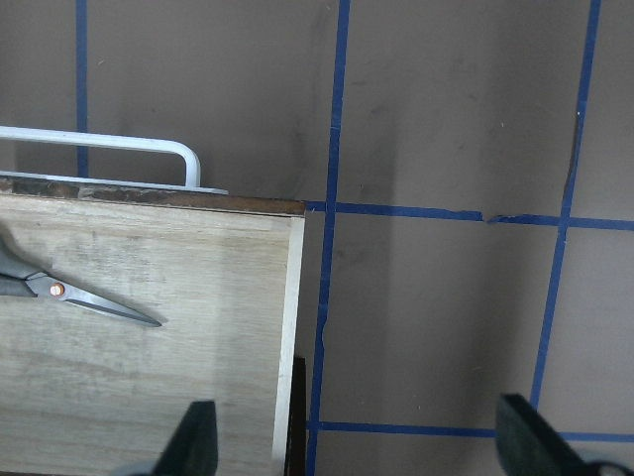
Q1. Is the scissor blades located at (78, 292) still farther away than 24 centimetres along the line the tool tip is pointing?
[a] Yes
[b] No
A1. b

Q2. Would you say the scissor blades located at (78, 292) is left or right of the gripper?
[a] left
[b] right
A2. a

